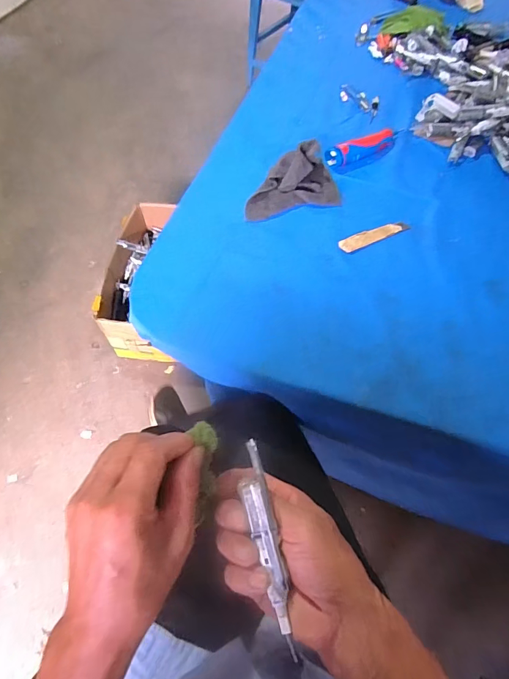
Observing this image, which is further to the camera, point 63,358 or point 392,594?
point 63,358

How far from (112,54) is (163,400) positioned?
6.069 ft

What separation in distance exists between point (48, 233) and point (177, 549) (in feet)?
4.809

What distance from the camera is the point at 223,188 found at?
63.2 centimetres

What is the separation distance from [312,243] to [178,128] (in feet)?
4.831

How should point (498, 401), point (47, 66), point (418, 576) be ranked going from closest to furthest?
point (498, 401) < point (418, 576) < point (47, 66)

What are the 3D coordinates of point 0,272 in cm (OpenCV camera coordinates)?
(-85.4, -22.5, 135.6)

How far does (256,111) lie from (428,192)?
34.2 centimetres

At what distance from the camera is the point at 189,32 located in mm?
2043

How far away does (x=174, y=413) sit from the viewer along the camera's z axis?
97.2 centimetres

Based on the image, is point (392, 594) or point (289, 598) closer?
point (289, 598)

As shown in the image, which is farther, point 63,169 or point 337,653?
point 63,169

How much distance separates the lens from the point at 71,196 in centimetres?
150.9

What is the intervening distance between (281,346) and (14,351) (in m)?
1.021

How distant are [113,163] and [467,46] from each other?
4.171ft

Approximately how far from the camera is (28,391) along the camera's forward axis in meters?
1.145

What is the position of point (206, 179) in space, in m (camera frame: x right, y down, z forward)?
(-0.076, -0.254, 0.639)

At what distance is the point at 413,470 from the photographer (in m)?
0.601

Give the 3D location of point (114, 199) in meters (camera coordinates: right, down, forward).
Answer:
(-0.532, -0.532, 1.528)

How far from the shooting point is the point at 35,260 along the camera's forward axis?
140.0 cm

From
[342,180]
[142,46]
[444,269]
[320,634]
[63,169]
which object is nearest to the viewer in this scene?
[320,634]

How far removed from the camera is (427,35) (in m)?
0.770

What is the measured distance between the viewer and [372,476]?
688 millimetres
